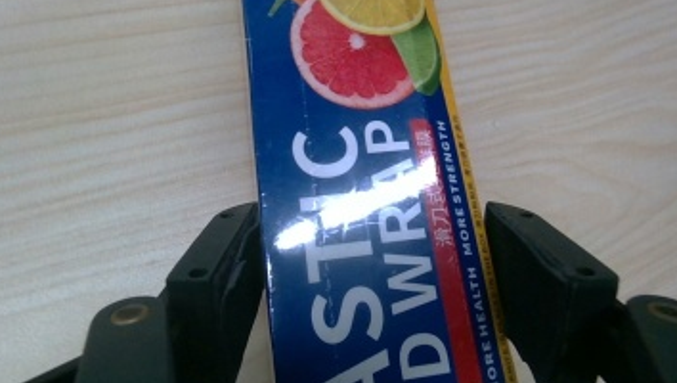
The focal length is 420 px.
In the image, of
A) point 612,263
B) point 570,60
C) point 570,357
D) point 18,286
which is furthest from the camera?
point 570,60

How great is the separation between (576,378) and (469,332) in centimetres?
1.8

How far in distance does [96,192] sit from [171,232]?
2.6 centimetres

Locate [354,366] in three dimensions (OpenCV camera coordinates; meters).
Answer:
(0.003, 0.031, 0.071)

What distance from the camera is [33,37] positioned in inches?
5.40

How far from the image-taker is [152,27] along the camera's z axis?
0.483 ft

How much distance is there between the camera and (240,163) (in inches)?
5.48

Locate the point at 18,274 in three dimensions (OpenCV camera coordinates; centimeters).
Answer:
(-9.2, 2.4, 11.5)

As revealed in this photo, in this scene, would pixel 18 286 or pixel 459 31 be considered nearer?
pixel 18 286

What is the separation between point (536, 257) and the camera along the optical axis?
0.07m

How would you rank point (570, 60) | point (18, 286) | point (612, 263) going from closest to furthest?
point (18, 286) → point (612, 263) → point (570, 60)

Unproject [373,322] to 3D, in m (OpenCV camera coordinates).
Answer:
(0.006, 0.024, 0.074)

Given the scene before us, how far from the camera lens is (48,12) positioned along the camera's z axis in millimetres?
141

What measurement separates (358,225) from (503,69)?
0.13 metres

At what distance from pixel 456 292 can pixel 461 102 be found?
107mm

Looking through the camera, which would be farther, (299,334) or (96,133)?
(96,133)

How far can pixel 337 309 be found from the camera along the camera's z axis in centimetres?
7.4

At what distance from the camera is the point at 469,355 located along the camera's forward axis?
0.07 metres

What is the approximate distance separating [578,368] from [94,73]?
15.6cm

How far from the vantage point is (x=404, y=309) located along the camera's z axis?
0.07 metres

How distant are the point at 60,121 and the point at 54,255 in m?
0.04

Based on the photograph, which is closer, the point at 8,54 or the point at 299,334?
the point at 299,334

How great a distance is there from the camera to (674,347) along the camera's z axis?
5.4cm
